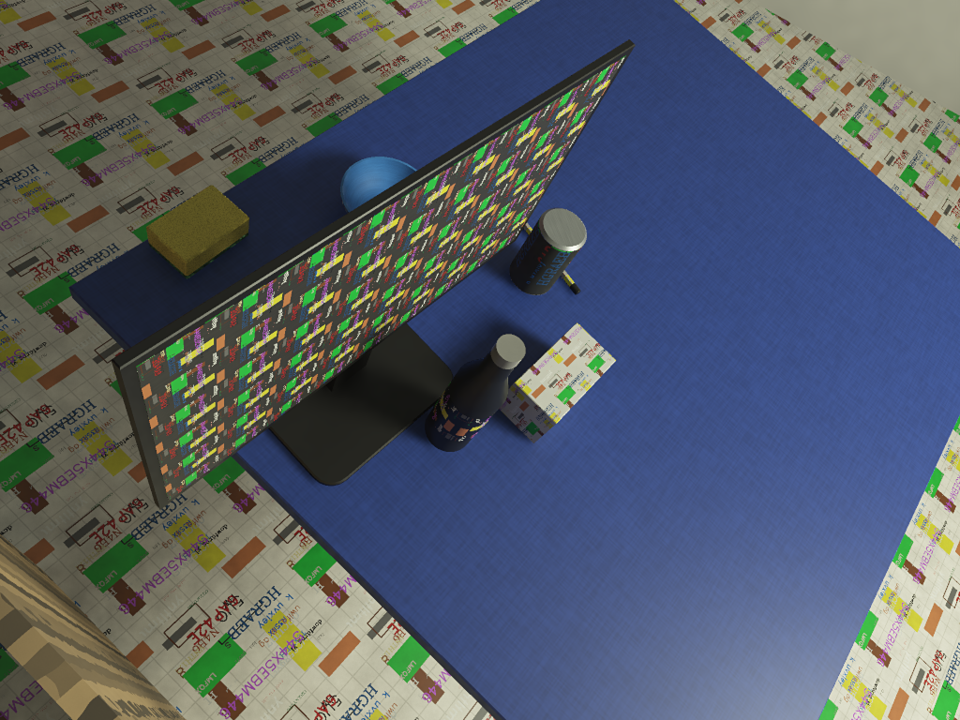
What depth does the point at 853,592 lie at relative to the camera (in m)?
0.993

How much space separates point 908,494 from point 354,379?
0.825 metres

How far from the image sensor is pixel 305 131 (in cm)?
219.6

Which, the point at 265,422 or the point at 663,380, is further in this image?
the point at 663,380

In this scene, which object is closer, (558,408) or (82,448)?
(558,408)

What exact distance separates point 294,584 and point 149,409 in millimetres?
1280

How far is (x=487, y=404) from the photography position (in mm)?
778

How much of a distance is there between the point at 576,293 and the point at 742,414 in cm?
29.4

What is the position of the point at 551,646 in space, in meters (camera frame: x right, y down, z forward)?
(0.081, 0.324, 0.841)

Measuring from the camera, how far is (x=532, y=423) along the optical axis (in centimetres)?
91.5

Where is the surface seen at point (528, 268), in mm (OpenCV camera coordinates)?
(64, -122, 992)

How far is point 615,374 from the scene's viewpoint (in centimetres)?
102.6

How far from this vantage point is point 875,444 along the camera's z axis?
111.5cm

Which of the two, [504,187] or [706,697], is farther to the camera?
[706,697]

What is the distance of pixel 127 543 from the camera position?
5.231 feet

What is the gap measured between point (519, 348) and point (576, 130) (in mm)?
229

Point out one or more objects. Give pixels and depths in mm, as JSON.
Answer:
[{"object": "sponge", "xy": [198, 231], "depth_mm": 883}, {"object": "can", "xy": [547, 251], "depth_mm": 947}]

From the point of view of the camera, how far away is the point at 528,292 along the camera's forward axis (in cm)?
102.9
